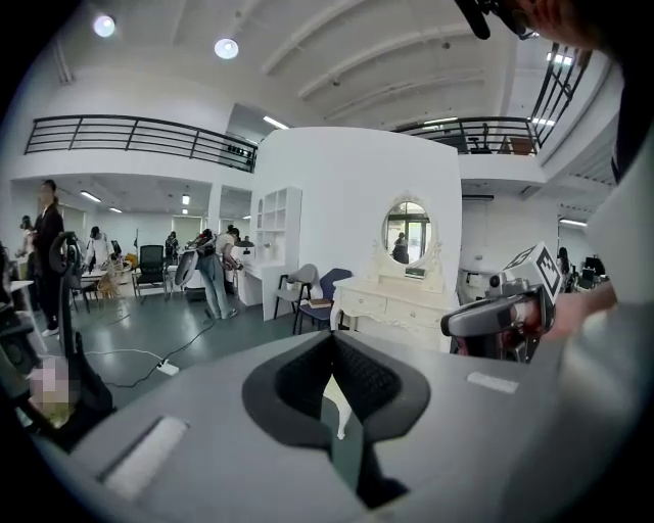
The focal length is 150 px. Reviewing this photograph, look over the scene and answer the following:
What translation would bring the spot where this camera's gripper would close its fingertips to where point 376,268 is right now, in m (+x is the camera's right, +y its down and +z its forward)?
(0.447, 0.036, 1.354)

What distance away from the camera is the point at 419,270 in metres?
1.137

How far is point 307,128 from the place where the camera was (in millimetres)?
2007

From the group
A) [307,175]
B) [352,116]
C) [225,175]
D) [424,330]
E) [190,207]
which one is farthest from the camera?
[352,116]

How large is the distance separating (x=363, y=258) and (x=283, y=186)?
184.9 centimetres

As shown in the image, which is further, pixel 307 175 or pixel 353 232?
pixel 307 175

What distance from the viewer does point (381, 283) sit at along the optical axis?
1.344 metres

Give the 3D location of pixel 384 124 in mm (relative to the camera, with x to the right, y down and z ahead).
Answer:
(1678, -4139, 3678)

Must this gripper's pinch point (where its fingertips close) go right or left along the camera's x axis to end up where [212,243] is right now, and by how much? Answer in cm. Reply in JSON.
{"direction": "left", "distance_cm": 136.8}

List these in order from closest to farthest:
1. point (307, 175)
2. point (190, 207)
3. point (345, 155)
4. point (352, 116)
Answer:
1. point (345, 155)
2. point (307, 175)
3. point (190, 207)
4. point (352, 116)

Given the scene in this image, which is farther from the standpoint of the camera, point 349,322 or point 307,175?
point 307,175

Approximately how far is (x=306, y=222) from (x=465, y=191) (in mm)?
2999

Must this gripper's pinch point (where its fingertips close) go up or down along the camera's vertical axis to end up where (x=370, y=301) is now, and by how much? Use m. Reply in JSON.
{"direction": "down", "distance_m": 0.268}

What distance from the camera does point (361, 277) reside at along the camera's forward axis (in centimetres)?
155.3

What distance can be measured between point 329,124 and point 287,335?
6422 millimetres

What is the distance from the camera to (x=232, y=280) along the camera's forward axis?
258.1cm

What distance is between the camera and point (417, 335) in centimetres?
87.9

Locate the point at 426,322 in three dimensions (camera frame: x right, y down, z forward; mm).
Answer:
(613, 403, 845)

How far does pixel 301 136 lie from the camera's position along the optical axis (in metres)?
2.077

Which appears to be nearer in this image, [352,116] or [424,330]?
[424,330]

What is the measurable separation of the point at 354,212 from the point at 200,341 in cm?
216.2

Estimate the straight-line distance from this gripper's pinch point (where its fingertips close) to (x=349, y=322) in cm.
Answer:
165.4

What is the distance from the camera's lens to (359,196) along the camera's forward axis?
5.105 feet

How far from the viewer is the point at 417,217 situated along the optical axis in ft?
4.002

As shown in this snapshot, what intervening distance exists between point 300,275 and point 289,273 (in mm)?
206

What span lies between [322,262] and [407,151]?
60.40 inches

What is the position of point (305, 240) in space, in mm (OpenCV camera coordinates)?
(-346, -257, 2118)
